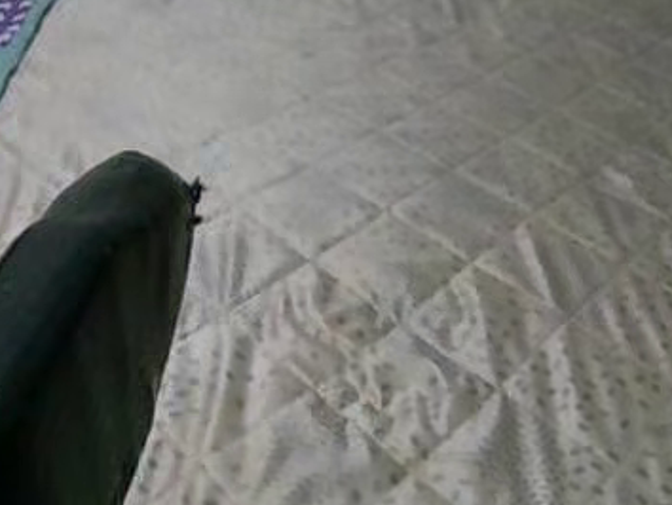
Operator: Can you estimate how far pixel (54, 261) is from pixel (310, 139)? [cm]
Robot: About 71.2 cm apart.
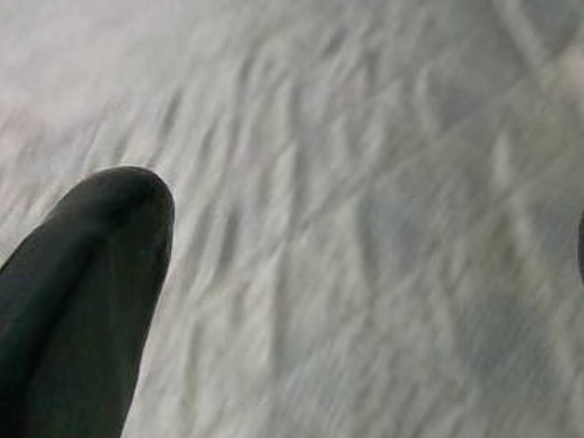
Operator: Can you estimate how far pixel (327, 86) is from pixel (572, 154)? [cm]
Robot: About 26.7 cm apart.
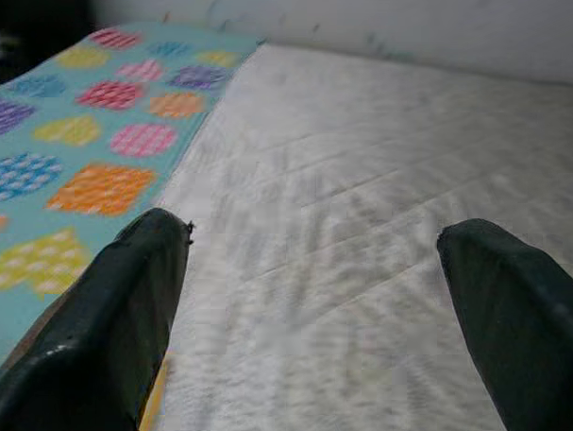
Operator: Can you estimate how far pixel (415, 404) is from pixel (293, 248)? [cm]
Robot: About 25.5 cm apart.
